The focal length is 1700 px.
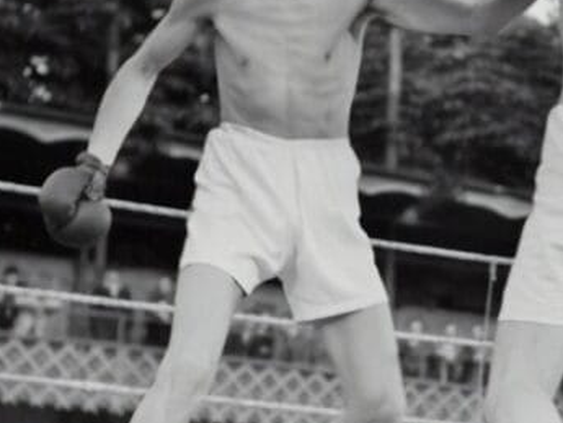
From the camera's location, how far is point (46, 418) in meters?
13.4

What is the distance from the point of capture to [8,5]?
16663 millimetres

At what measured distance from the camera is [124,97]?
116 inches

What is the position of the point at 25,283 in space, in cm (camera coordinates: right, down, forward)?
(-197, 55, 1325)

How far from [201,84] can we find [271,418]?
4.55 metres

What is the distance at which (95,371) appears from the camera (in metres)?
12.5

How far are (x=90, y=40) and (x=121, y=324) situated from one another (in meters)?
4.92

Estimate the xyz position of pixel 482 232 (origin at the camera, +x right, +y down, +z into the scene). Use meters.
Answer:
(1.82, 0.19, 15.34)

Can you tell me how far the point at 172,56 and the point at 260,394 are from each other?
9976 millimetres

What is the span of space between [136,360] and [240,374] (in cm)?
78

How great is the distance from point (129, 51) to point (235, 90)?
13.9 meters

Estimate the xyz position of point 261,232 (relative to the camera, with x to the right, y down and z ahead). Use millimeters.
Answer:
(-32, 35, 2791)

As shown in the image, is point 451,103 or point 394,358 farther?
point 451,103

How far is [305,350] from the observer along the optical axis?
42.9ft

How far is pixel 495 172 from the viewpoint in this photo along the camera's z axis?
58.5 ft

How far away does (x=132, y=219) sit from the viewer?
14586 mm

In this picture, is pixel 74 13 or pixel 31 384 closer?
pixel 31 384

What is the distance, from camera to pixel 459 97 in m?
17.9

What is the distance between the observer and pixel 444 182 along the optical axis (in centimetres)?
1434

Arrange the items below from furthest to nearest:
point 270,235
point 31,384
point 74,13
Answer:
point 74,13 > point 31,384 > point 270,235

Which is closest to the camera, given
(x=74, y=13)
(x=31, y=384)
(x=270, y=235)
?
(x=270, y=235)

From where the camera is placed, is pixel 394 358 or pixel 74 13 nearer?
pixel 394 358

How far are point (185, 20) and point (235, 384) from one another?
9.80 meters
